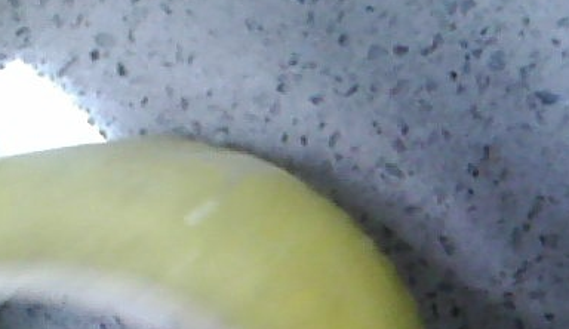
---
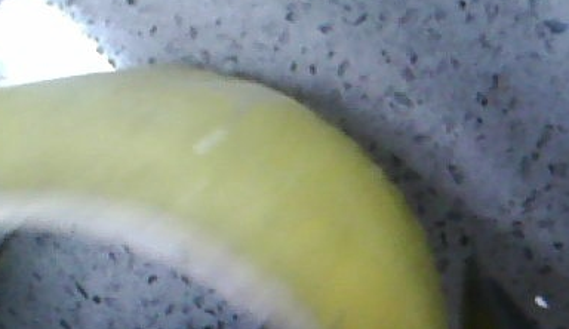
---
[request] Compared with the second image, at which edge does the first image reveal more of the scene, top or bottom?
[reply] Top
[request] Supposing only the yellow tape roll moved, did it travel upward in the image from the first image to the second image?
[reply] Yes
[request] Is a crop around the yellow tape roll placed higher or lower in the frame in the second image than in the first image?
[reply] Higher
